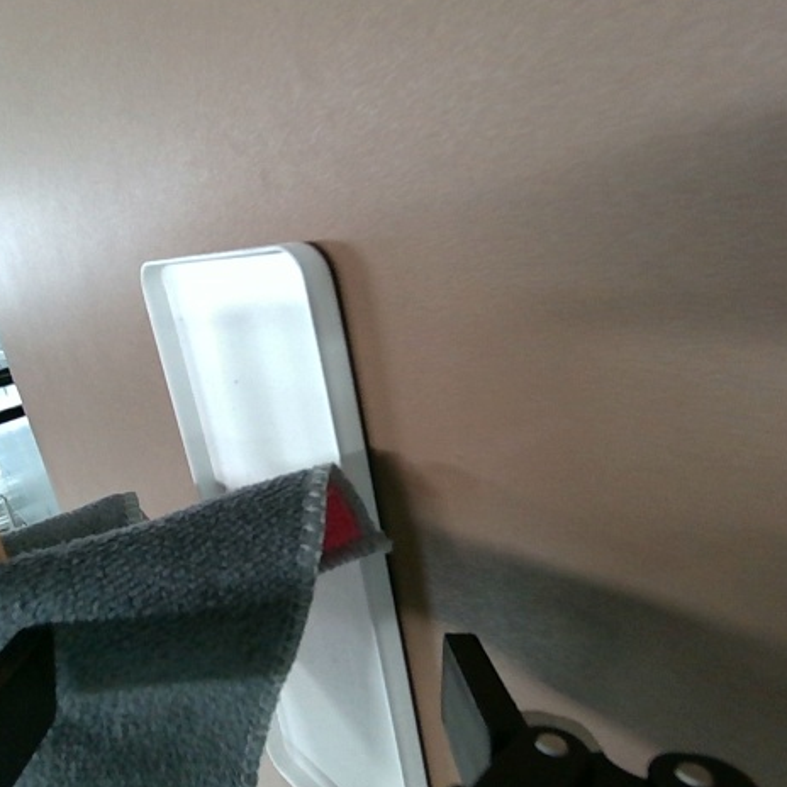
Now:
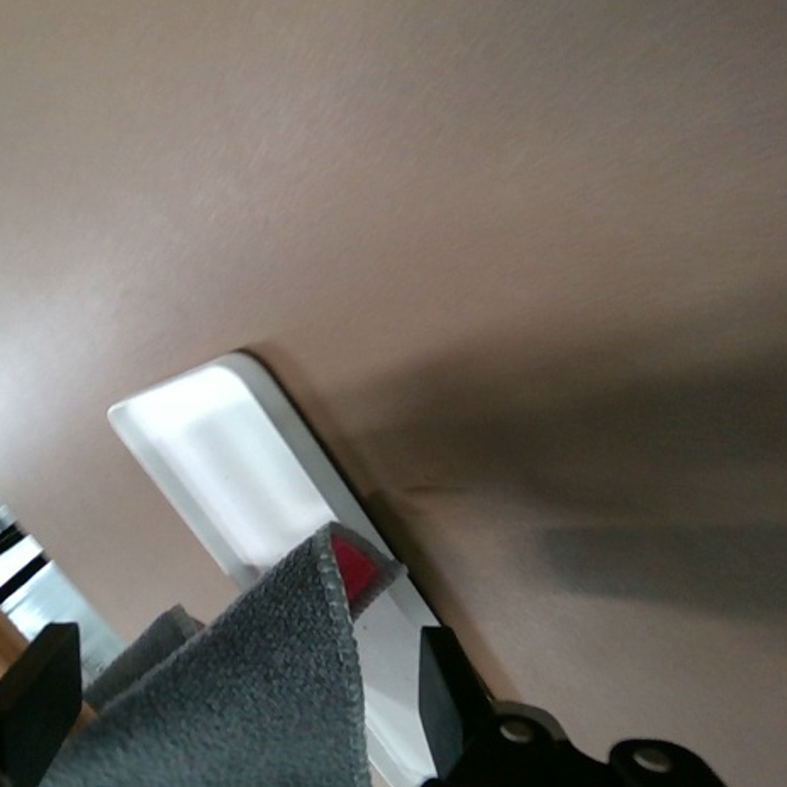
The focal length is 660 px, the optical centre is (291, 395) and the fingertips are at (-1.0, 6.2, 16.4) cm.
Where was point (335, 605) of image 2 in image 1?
[306, 549]
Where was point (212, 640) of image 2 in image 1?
[161, 532]
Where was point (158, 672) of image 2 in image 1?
[90, 543]
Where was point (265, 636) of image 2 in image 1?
[218, 552]
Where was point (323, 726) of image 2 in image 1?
[240, 671]
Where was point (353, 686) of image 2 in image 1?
[289, 642]
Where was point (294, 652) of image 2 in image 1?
[243, 580]
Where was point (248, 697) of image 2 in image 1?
[175, 608]
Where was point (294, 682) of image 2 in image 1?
[230, 612]
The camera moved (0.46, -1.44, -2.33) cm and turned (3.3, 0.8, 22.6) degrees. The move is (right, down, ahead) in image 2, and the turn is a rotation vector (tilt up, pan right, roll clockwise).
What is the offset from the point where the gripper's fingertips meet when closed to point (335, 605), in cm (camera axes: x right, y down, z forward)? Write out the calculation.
Same point in image 1: (306, 549)
Lens distortion: small
Corrected for the turn = (306, 549) rotated by (-3.3, -0.8, -22.6) degrees = (363, 572)
Parallax in y = 572 − 605 = -33 px
Pixels from centre = 572 − 395 = 177 px
Depth = (focal length × move down − pixels from centre × move ahead) / parallax = (660 × (-1.44) − 177 × (-2.33)) / (-33) = (-950.4 − (-412.41)) / (-33) = -537.99 / (-33) = 16.3 cm
Right of the camera = (x − centre x) × depth / focal length = (335 − 291) × 16.3 / 660 = 1.1 cm
Down from the camera = (y − centre y) × depth / focal length = (605 − 395) × 16.3 / 660 = 5.2 cm
Offset = (right, down, depth) − fingertips = (1.1, 5.2, 16.3) − (-1.0, 6.2, 16.4) = (2.1, -1.0, -0.1) cm
Between the fingers? maybe
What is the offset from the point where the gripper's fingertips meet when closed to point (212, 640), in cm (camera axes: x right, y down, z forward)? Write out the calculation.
Same point in image 1: (161, 532)
Lens distortion: small
Corrected for the turn = (161, 532) rotated by (-3.3, -0.8, -22.6) degrees = (221, 614)
Parallax in y = 614 − 640 = -26 px
Pixels from centre = 614 − 395 = 219 px
Depth = (focal length × move down − pixels from centre × move ahead) / parallax = (660 × (-1.44) − 219 × (-2.33)) / (-26) = (-950.4 − (-510.27)) / (-26) = -440.13 / (-26) = 16.9 cm
Right of the camera = (x − centre x) × depth / focal length = (212 − 291) × 16.9 / 660 = -2.0 cm
Down from the camera = (y − centre y) × depth / focal length = (640 − 395) × 16.9 / 660 = 6.3 cm
Offset = (right, down, depth) − fingertips = (-2.0, 6.3, 16.9) − (-1.0, 6.2, 16.4) = (-1.0, 0.1, 0.5) cm
Between the fingers? yes
